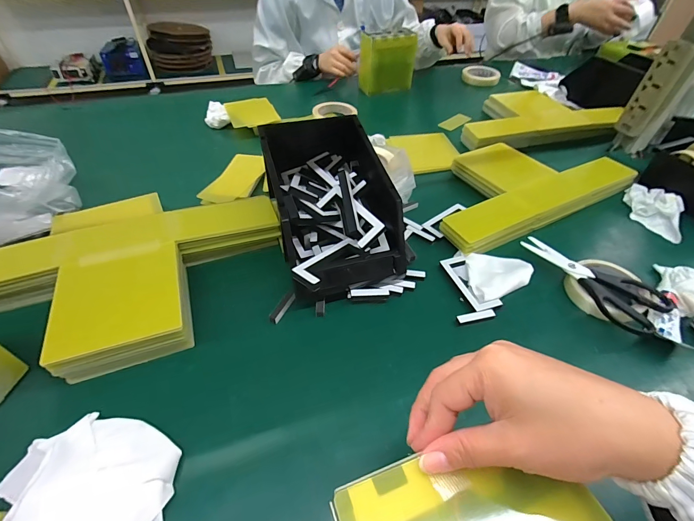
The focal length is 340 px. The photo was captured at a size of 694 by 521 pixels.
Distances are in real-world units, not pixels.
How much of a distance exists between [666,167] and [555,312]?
430mm

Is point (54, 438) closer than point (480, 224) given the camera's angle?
Yes

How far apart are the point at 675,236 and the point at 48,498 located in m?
0.877

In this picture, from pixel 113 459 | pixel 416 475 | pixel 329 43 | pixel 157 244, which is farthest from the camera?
pixel 329 43

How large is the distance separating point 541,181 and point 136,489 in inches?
27.46

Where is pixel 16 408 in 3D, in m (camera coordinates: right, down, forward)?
(-0.353, 0.157, 0.365)

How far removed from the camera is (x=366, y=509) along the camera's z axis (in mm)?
189

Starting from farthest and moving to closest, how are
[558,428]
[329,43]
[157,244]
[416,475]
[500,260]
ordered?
[329,43], [500,260], [157,244], [416,475], [558,428]

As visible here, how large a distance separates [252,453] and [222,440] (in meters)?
0.034

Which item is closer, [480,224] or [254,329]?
[254,329]

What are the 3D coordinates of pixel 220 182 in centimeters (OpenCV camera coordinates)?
(-23.2, -14.2, 62.5)

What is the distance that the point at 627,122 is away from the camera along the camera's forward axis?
0.728m

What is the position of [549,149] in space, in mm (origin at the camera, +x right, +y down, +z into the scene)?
(476, -262, 805)

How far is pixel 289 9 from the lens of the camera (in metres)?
0.969

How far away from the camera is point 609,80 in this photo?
845mm

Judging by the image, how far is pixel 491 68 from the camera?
1.056m

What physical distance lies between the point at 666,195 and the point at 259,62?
1073 mm

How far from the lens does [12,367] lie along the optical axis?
0.369 m

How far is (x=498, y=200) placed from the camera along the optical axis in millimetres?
590

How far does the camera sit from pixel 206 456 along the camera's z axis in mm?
332

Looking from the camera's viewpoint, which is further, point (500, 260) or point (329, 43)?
point (329, 43)

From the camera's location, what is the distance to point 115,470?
30.3 cm

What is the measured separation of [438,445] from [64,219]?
0.627 m
